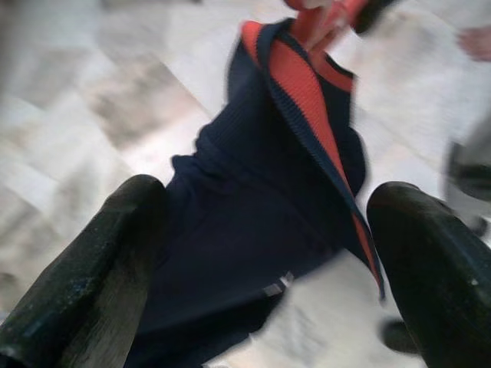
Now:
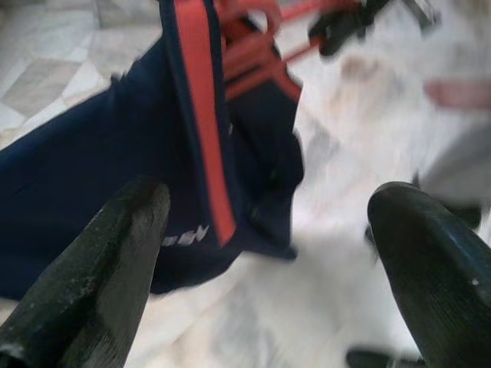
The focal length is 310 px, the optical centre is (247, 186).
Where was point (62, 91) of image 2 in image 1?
[75, 80]
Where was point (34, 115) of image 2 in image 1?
[52, 109]
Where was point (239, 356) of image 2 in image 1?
[273, 334]
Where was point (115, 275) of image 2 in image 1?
on the gripper
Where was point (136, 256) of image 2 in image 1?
on the gripper
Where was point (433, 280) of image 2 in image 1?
on the gripper
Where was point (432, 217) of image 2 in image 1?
on the gripper
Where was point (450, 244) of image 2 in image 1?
on the gripper
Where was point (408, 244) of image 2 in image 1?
on the gripper
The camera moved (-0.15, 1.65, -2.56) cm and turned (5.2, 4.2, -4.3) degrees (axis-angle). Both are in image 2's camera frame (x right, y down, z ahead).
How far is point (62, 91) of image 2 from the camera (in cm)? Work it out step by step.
Match in image 1: (75, 80)
Lens distortion: small
With the camera's turn undone = (75, 80) rotated by (-5.2, -4.2, 4.3) degrees = (57, 93)
Disparity in x = 57 - 62 = -5 px, too small to triangulate
Depth by eye ≈ 110.1 cm
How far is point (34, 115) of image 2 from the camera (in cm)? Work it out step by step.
Match in image 1: (52, 109)
Lens distortion: small
With the camera's turn undone = (52, 109) rotated by (-5.2, -4.2, 4.3) degrees = (29, 120)
Disparity in x = 29 - 34 = -5 px, too small to triangulate
Depth by eye ≈ 109.2 cm
